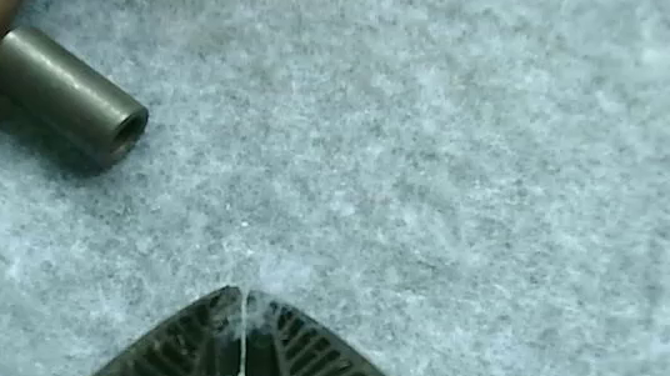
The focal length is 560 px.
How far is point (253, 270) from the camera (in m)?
0.138
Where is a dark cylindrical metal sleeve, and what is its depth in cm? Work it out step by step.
Pixel: (33, 69)
Edge pixels: (46, 122), (87, 65)
Span in pixels = √((87 - 46)² + (122 - 65)²) = 70 px
Real span ≈ 1.6 cm
Depth = focal length · real span / span in pixels = 560 · 1.6 / 70 = 12.8 cm
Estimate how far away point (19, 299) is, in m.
0.135
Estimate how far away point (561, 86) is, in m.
0.148
